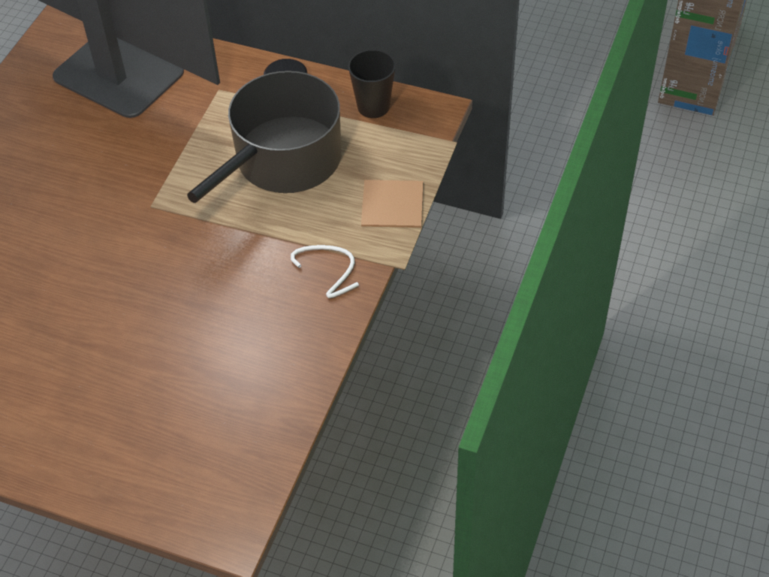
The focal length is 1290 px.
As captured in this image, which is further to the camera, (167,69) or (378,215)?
(167,69)

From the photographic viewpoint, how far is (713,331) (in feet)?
9.502

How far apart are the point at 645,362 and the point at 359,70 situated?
94.9 centimetres

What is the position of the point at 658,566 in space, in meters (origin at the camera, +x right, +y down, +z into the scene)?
(0.543, 0.550, 2.553)

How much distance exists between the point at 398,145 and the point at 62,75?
685 millimetres

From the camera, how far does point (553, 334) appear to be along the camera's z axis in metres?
1.801

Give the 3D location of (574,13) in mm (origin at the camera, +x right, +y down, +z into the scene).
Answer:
(527, -762, 3564)

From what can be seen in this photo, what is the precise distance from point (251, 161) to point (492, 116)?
75.7 cm

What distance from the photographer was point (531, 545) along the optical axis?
2.477 meters

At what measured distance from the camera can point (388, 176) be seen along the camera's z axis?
92.51 inches

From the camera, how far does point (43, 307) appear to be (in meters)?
2.187

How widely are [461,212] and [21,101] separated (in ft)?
3.634

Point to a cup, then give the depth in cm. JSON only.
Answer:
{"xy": [372, 81], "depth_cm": 235.4}

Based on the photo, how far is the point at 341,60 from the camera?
113.77 inches

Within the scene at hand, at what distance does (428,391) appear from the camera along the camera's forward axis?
281.6 cm

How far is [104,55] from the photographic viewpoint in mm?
2454

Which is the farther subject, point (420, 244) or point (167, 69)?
point (420, 244)

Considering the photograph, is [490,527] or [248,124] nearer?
[490,527]

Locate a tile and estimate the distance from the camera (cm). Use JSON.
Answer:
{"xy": [392, 203], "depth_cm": 230.1}
